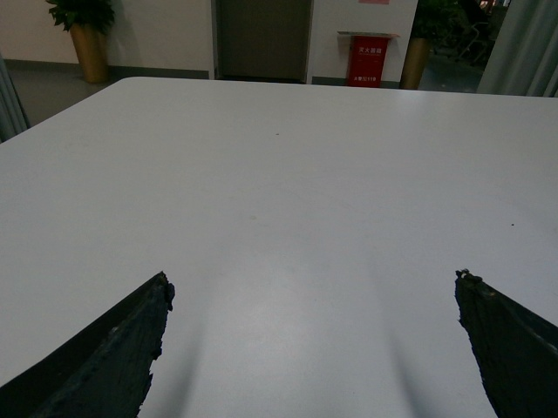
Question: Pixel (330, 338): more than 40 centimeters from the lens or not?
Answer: No.

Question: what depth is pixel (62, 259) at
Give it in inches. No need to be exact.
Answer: 9 inches.

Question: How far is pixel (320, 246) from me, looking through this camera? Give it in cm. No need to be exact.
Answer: 24 centimeters.

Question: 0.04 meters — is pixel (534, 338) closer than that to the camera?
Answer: No.

